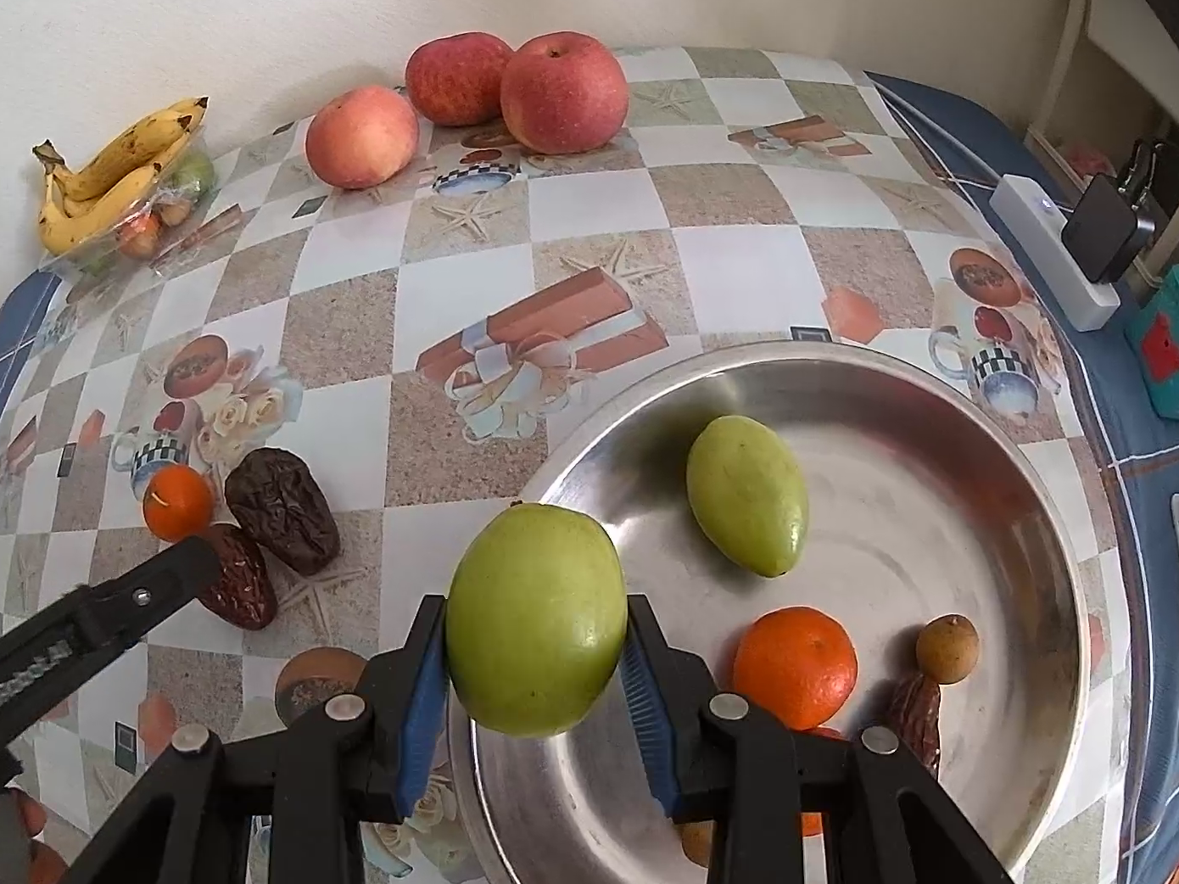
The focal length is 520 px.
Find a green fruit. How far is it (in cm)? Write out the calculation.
Pixel: (539, 588)
Opposite edges: (446, 615), (625, 625)
Apparent size = sqrt((625 - 446)^2 + (625 - 615)^2) = 179 px
Physical size ≈ 3.7 cm
Distance from the camera = focal length * physical size / apparent size = 520 * 3.7 / 179 = 10.7 cm
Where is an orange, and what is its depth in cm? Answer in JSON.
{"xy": [176, 503], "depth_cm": 19.2}
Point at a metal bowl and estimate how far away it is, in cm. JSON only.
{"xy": [930, 519], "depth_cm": 15.9}
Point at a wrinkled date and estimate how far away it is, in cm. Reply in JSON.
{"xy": [275, 495], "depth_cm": 18.3}
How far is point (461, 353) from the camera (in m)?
0.22
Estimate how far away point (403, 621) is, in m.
0.18
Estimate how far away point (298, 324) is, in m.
0.24
